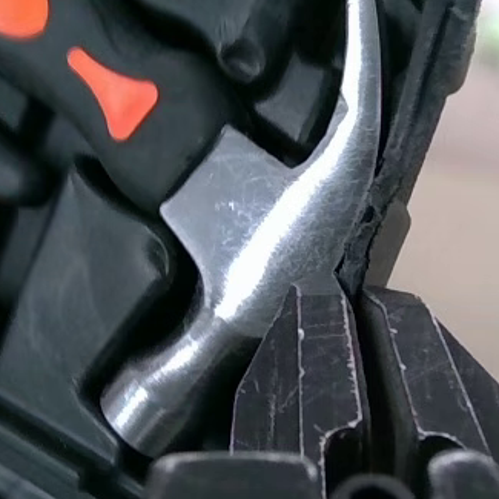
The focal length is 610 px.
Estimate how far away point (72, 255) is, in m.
0.121
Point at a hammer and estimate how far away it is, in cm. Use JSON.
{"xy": [269, 246], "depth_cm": 11.0}
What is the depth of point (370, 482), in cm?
5.8
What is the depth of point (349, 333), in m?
0.083
